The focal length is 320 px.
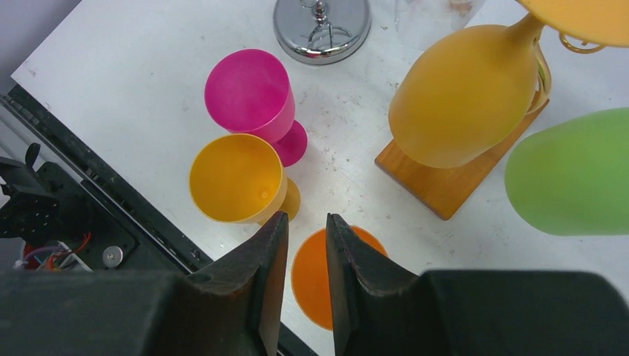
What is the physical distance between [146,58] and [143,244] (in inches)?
11.51

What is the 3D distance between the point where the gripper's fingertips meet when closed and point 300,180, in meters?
0.300

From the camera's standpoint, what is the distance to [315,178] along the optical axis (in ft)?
1.467

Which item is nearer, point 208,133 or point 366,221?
point 366,221

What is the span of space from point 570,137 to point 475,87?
82mm

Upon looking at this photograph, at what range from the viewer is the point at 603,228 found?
0.189 meters

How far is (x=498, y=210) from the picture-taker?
416mm

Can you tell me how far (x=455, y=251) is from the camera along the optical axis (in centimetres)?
41.1

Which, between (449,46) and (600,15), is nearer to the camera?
(600,15)

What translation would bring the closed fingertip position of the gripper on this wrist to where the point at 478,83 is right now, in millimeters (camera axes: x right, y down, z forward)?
(91, -68, 20)

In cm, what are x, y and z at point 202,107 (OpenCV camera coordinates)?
(-16.5, -10.6, 48.4)

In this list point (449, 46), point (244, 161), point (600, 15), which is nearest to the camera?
point (600, 15)

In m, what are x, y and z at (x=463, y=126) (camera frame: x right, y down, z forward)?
(0.091, -0.030, 0.191)

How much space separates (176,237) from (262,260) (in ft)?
1.356

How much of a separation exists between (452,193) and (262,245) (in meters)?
0.362

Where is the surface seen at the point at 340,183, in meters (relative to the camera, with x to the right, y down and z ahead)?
(0.038, 0.008, 0.442)

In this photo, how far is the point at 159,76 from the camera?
0.502m

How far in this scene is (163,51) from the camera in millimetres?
509

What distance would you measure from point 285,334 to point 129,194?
0.301m

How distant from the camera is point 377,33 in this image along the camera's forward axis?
48.0 cm

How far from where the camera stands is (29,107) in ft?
1.707

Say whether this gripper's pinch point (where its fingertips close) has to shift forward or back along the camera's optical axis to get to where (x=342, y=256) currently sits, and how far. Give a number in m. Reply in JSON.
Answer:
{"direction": "back", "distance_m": 0.059}

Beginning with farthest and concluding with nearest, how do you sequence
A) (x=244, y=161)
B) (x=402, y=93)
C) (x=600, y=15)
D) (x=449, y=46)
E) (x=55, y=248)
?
(x=55, y=248) → (x=244, y=161) → (x=402, y=93) → (x=449, y=46) → (x=600, y=15)

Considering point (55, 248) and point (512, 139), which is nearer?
point (512, 139)

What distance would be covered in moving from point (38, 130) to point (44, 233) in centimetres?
22.2

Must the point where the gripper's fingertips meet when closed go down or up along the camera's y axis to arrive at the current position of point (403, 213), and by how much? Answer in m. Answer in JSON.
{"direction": "down", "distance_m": 0.029}

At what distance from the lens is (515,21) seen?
463 mm
